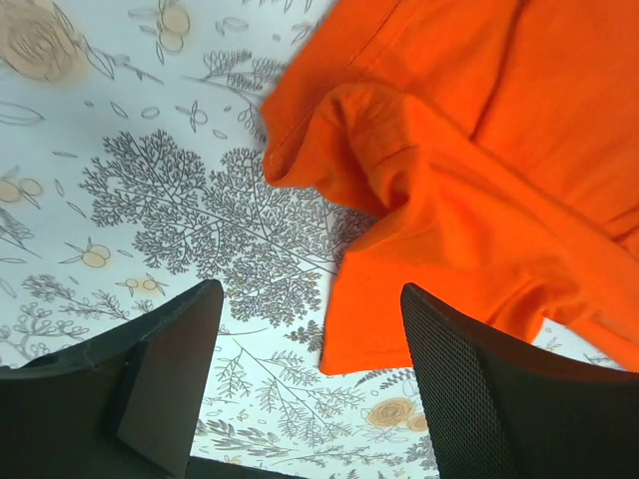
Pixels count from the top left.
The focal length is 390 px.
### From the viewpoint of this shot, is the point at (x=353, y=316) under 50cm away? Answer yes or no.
Yes.

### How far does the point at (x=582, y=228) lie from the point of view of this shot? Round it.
22cm.

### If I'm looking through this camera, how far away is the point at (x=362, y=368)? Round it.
28cm.

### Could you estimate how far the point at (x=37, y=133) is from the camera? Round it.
16cm.

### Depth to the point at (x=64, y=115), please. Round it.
16cm.

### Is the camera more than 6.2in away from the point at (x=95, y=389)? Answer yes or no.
No.

